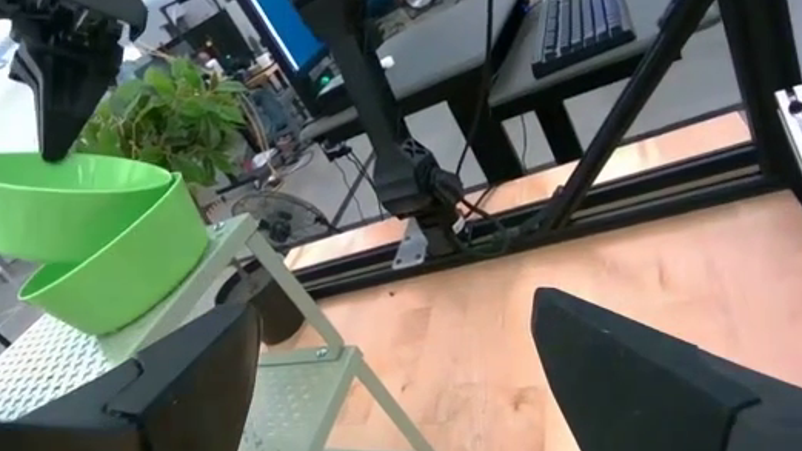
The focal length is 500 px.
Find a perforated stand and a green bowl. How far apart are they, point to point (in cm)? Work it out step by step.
Perforated stand: pixel (56, 359), depth ≈ 30.0 cm
Green bowl: pixel (97, 293), depth ≈ 28.0 cm
Gap in the image plane ≈ 5.6 cm
Depth gap = 30.0 - 28.0 = 2.0 cm
Total distance = √(gap in the image plane² + depth gap²) = √(5.6² + 2.0²) = 5.9 cm
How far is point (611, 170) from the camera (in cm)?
63.9
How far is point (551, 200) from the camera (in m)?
0.586
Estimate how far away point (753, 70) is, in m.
0.428
